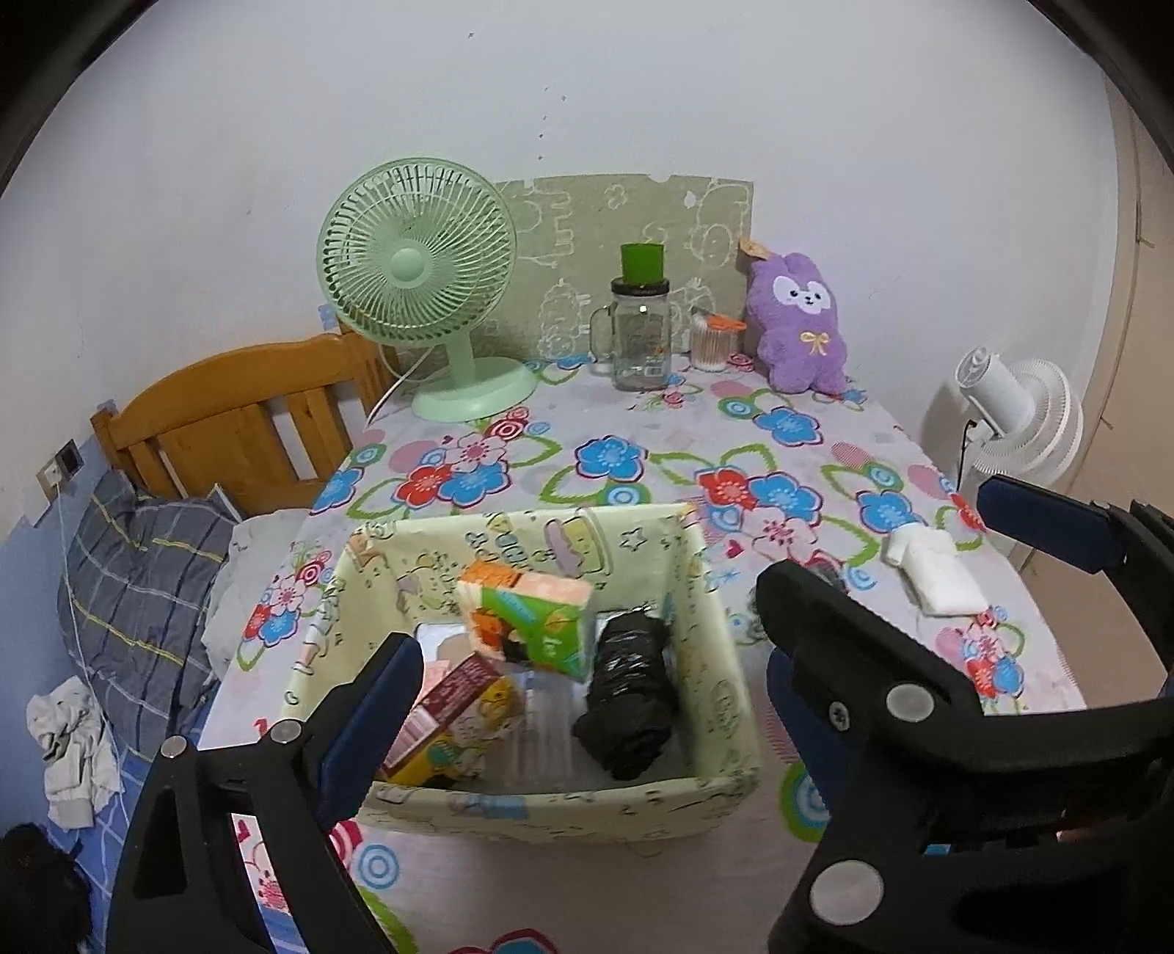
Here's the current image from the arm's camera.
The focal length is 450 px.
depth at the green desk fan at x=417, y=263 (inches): 14.2
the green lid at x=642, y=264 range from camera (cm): 46.5
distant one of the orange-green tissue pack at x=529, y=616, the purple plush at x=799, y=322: purple plush
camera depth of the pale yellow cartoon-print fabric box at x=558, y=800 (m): 0.126
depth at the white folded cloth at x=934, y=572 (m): 0.271
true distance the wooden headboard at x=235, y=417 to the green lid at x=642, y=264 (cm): 76.6
